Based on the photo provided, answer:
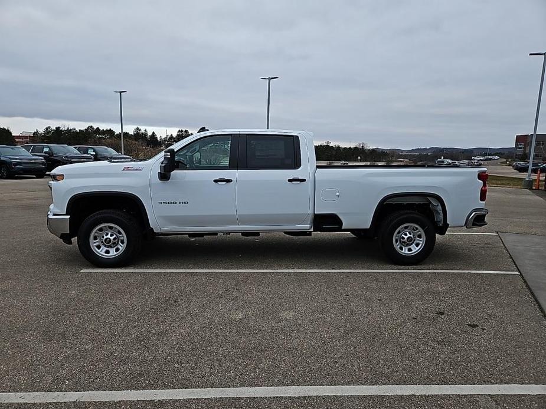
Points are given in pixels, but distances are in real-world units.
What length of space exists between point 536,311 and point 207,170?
4.26 m

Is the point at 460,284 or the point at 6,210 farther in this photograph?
the point at 6,210

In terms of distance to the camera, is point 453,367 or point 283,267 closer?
point 453,367

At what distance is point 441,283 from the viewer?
539 centimetres

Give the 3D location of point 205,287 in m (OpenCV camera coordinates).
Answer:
(-0.83, 1.02, 5.11)

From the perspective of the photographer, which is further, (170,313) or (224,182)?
(224,182)

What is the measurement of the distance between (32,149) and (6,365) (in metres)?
25.4

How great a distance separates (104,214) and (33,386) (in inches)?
117

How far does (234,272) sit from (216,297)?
3.16 ft

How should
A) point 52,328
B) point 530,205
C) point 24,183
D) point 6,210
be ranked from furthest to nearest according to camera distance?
1. point 24,183
2. point 530,205
3. point 6,210
4. point 52,328

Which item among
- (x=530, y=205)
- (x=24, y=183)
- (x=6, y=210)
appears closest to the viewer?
(x=6, y=210)

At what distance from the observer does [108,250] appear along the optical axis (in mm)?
5824

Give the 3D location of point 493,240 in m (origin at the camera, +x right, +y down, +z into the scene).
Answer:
(4.25, 0.69, 8.06)

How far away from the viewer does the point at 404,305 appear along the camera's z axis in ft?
15.1

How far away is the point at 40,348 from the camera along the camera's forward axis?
11.7 feet

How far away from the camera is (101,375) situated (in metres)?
3.17

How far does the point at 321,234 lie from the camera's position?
8.51 metres

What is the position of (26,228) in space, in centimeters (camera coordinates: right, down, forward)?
(-505, 50, 857)

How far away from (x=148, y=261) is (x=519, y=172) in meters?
56.6

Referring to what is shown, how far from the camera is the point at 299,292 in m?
4.98

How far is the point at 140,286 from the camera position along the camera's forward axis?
5.12 m

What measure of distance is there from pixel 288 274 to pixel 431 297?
1.83 meters

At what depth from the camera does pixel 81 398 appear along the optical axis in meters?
2.90
